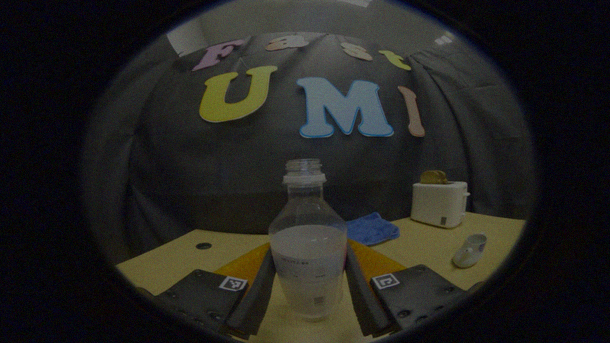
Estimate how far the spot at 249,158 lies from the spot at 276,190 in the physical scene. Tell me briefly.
Close to 16.3 cm.
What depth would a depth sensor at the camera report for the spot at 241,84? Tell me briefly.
I'd estimate 52.9 cm.
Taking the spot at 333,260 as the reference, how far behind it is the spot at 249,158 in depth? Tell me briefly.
The spot at 249,158 sits 42.3 cm further back.
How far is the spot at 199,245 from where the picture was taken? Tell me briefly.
Roughly 39.1 cm from the viewpoint.
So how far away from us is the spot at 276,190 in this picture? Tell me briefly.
It's roughly 52.2 cm from the lens.
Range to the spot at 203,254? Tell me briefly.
33.6 cm or so.
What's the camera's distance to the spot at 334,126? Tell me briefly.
Somewhere near 54.1 cm.
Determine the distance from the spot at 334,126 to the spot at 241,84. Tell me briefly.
Just about 47.6 cm.
